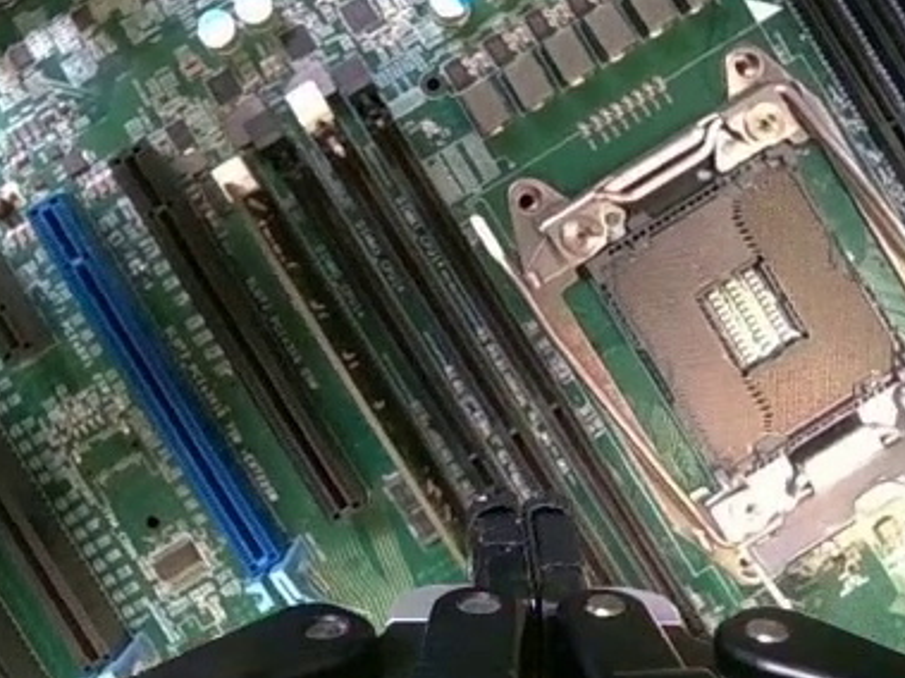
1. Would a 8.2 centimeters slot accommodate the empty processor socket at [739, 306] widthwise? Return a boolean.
True
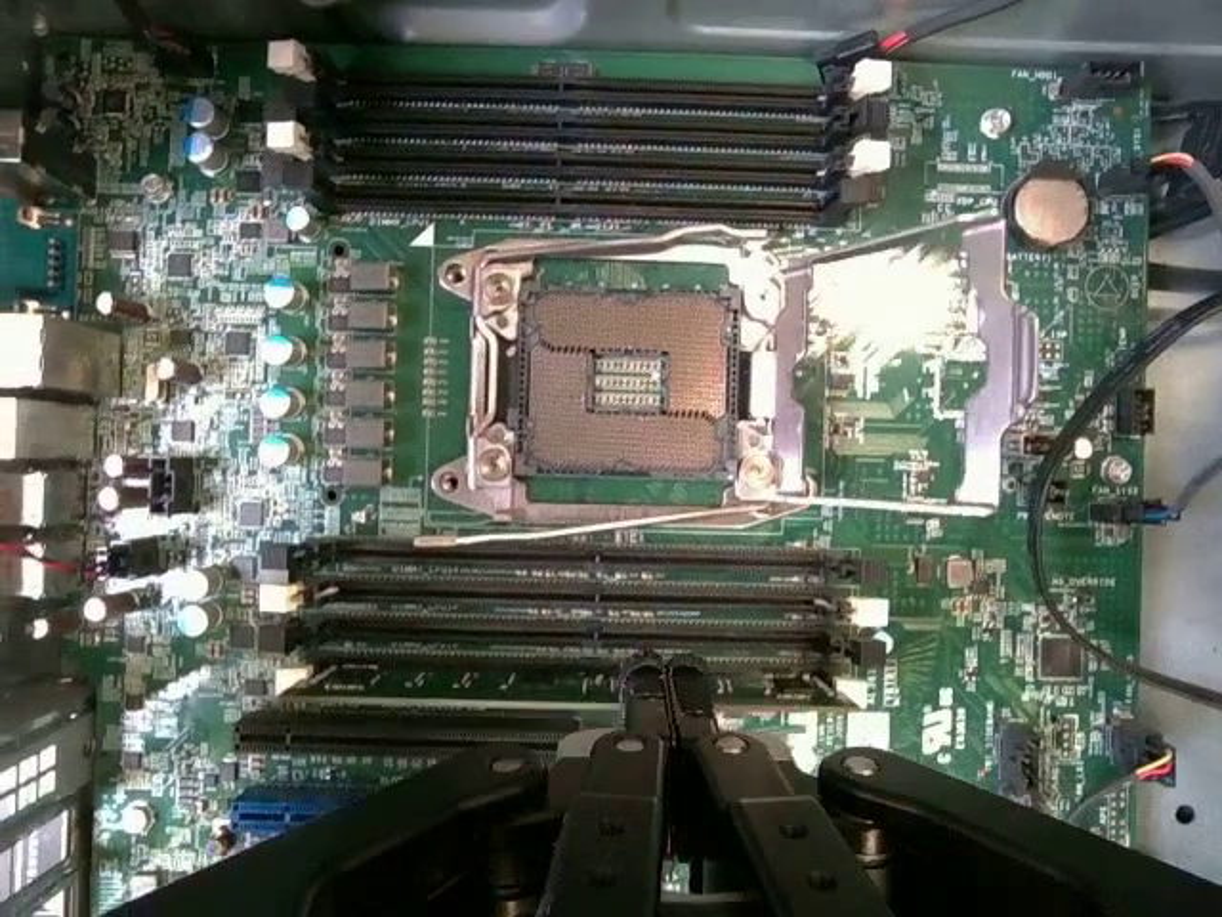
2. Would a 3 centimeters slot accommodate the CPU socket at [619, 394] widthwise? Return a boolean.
False
